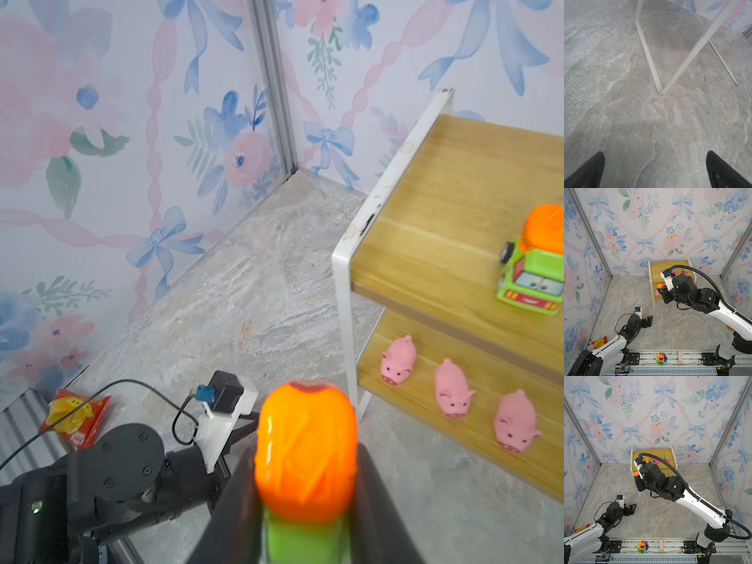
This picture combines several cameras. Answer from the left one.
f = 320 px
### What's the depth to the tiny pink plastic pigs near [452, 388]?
It's about 29.1 centimetres away.

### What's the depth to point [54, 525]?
It's about 27.7 centimetres away.

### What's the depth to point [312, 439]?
It's about 7.5 centimetres away.

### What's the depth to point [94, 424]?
It's about 53.7 centimetres away.

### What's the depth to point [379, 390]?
It's about 33.0 centimetres away.

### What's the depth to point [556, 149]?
It's about 23.5 centimetres away.

